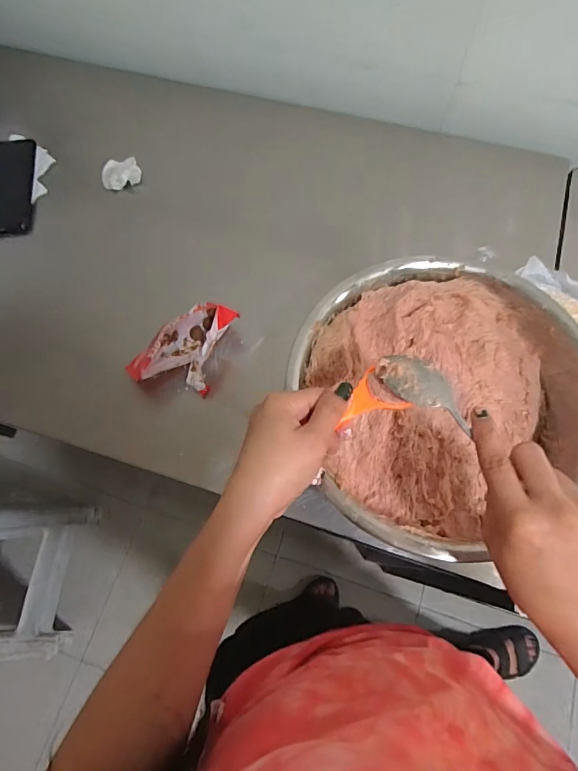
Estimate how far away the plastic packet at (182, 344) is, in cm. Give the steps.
Opposite edges: (127, 375), (239, 314)
Actual size ≈ 15.4 cm
Apparent size = √((239 - 127)² + (375 - 314)²) = 128 px
Focal length ≈ 450 px
Depth = focal length × actual size / apparent size = 450 × 15.4 / 128 = 54.1 cm
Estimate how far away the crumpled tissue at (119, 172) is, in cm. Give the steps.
Opposite edges: (101, 174), (142, 174)
Actual size ≈ 6.0 cm
Apparent size = 142 - 101 = 41 px
Depth = focal length × actual size / apparent size = 450 × 6.0 / 41 = 65.9 cm
